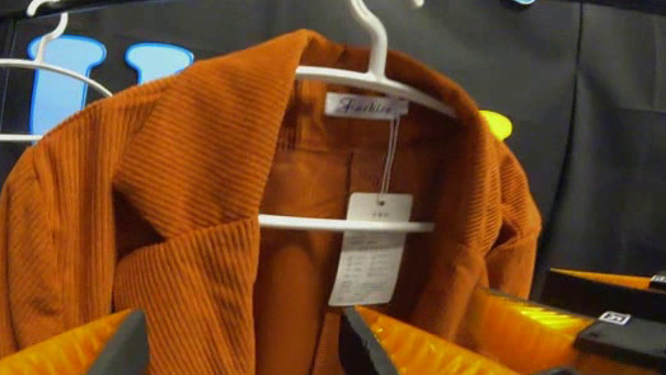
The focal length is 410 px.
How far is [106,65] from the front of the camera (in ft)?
2.083

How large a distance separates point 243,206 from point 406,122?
0.405ft

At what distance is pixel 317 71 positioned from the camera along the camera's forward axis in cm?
21.3

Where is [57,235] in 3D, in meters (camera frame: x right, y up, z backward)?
(-0.139, -0.034, -0.174)

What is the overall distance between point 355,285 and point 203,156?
14.2cm

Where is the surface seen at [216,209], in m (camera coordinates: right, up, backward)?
(-0.058, -0.013, -0.199)

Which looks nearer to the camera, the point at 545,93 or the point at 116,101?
the point at 116,101

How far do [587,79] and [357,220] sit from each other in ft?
3.307

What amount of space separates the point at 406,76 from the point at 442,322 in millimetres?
184

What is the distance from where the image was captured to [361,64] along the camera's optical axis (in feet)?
0.785

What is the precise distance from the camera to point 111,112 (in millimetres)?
178

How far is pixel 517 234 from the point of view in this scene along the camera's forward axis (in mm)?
290

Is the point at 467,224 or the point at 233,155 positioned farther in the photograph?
the point at 467,224

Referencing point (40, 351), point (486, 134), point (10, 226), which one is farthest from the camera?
point (486, 134)

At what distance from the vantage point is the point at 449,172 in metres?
0.263

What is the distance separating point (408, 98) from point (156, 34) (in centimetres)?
61.3

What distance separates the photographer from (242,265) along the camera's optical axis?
19.9 centimetres

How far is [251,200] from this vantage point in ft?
0.649

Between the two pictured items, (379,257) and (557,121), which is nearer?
(379,257)

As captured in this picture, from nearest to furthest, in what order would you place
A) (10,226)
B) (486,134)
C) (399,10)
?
(10,226), (486,134), (399,10)

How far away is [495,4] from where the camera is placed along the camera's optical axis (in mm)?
848

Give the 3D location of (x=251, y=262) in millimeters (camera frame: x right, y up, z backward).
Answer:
(-40, -44, -202)

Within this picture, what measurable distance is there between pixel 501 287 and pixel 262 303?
0.598 feet
